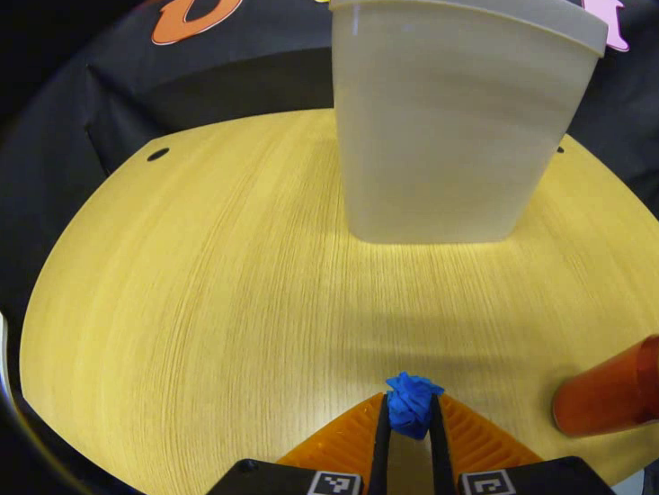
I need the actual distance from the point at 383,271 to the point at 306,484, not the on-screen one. It's about 17.9 cm.
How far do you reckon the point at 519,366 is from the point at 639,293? I'd say 17.8 cm.
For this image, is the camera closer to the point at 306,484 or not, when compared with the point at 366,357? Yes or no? Yes
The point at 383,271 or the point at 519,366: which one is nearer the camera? The point at 519,366, I think.
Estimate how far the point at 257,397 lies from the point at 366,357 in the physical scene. My estimate is 7.9 cm.
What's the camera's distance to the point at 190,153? Somewhere near 46.5 cm.
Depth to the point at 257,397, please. Around 15.9 cm.
